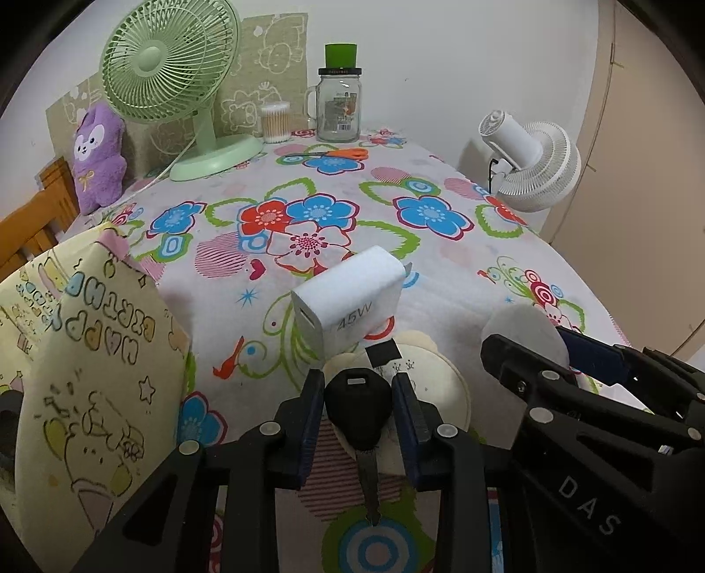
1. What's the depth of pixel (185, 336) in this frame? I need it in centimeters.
It's about 14.5 cm away.
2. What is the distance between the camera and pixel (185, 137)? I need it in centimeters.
It's 38.2 cm away.
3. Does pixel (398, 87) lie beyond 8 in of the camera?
Yep
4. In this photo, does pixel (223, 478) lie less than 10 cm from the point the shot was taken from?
Yep
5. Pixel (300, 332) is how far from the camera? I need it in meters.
0.155 m.
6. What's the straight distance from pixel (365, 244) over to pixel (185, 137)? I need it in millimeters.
Looks like 482 mm.
